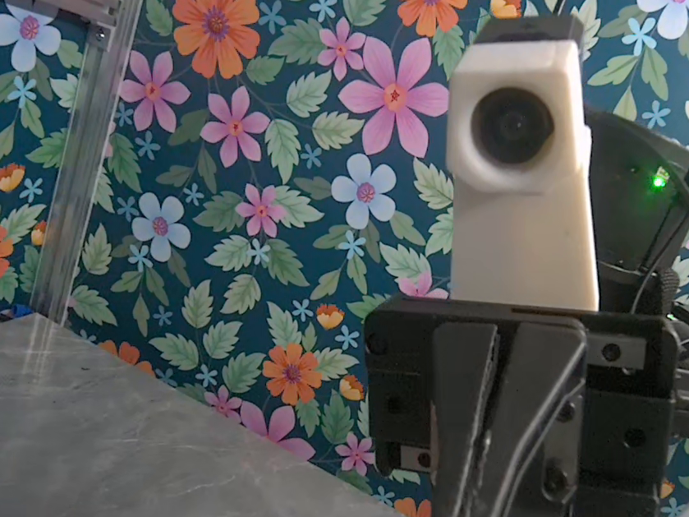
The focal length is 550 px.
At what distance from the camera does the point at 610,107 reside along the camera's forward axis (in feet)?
2.061

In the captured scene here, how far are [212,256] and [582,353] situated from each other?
722mm

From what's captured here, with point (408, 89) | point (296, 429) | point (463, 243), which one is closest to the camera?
point (463, 243)

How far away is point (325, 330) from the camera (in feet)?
2.589

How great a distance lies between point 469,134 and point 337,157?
612 mm

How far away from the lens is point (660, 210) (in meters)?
0.215

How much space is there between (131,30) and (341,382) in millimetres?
513

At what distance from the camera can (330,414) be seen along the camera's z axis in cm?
80.4

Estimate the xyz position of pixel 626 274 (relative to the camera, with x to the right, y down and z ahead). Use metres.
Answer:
(0.124, 0.007, 0.224)

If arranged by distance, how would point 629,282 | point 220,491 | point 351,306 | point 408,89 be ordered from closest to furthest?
point 629,282, point 220,491, point 408,89, point 351,306

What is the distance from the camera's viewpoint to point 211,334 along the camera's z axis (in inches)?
33.24

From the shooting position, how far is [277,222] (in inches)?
31.06

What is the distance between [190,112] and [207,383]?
1.177 feet

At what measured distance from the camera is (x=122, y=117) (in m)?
0.840

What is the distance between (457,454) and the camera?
12.6cm

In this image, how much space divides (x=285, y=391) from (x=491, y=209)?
695mm

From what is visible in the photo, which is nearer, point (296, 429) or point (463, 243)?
point (463, 243)

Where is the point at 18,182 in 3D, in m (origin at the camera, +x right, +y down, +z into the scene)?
(-0.398, -0.082, 0.792)

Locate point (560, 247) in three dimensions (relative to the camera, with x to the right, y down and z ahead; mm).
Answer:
(68, -3, 166)

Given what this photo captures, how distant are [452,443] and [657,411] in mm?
76

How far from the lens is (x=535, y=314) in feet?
0.586

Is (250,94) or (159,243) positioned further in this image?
(159,243)

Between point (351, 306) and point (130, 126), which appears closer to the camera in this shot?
point (351, 306)
